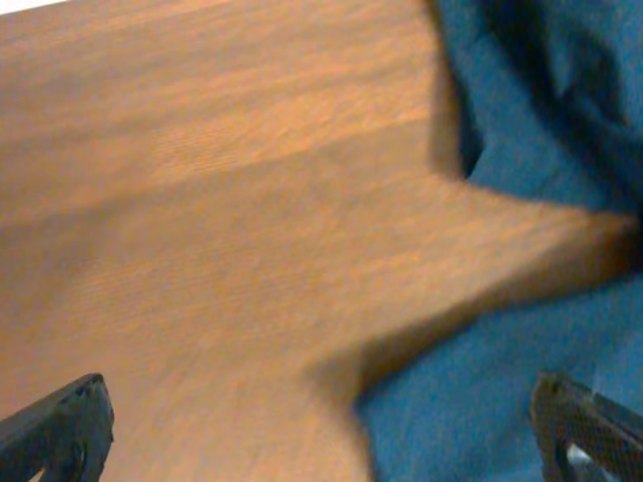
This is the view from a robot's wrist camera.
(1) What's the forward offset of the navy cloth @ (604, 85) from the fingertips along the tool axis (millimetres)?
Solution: 193 mm
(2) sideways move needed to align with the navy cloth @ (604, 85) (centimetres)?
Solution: right by 16.3 cm
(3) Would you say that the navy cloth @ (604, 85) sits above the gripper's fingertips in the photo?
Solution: yes
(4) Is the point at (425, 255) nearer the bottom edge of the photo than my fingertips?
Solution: no
